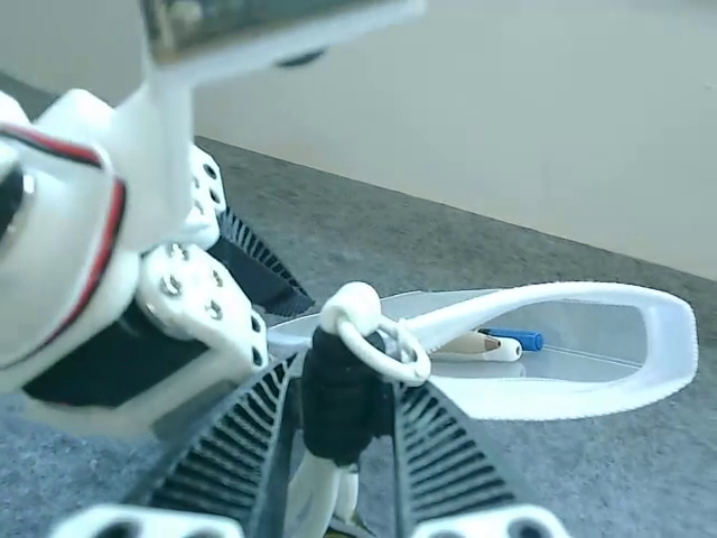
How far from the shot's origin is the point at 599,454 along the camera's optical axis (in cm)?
30.9

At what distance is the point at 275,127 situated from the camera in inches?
19.93

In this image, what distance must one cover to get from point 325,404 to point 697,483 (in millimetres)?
293

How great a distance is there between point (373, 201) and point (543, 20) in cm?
21.0

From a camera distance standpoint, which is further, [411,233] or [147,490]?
[411,233]

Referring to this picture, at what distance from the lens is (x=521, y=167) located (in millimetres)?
461

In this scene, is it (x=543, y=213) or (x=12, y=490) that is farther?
(x=543, y=213)

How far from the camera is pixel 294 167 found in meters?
0.526

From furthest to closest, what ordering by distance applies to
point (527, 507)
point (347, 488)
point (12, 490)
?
point (12, 490), point (347, 488), point (527, 507)

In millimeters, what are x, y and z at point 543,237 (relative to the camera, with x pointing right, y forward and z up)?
(168, 497, 32)

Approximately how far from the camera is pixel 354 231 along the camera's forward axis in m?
0.454

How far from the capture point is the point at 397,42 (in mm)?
430

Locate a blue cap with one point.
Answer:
(518,337)

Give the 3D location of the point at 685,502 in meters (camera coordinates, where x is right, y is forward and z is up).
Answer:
(0.181, 0.292, -0.135)

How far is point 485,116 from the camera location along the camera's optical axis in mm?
445

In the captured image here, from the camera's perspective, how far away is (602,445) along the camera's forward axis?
1.031 ft

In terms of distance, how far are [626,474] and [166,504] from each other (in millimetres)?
300

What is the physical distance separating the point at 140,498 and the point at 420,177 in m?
0.443
